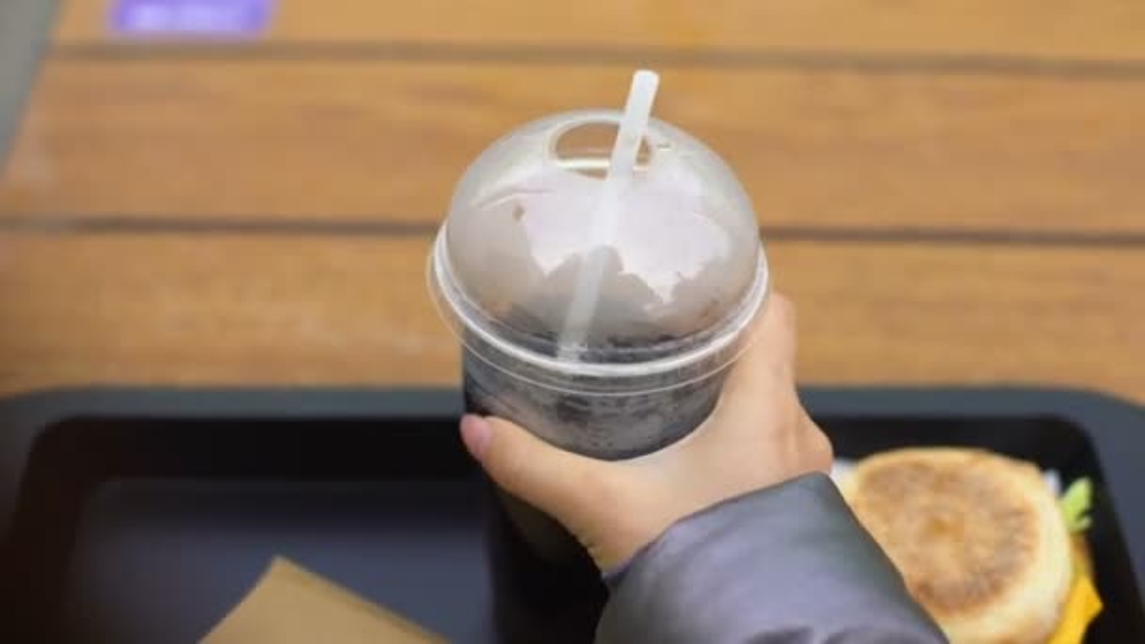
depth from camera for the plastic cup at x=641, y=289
58.9 cm

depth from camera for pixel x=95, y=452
77.5 cm

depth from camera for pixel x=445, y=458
78.0 cm

